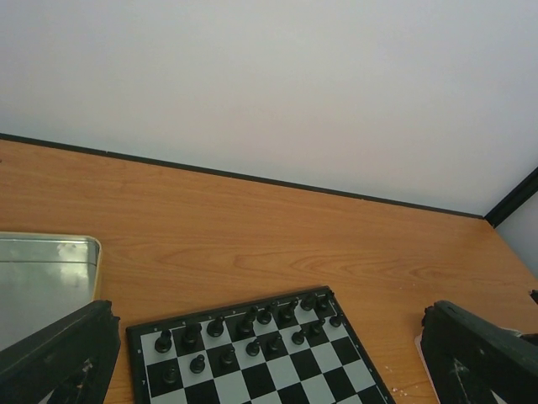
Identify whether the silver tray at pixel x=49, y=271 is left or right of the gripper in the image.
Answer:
left
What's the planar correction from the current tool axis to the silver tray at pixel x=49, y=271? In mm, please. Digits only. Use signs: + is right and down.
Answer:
-258, +160
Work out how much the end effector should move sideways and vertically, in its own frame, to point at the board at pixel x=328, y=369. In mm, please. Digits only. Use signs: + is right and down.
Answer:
+70, +273
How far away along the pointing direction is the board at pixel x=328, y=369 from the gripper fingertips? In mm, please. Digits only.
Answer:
201
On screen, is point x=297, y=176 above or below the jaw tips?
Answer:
above
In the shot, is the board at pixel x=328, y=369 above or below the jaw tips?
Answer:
below
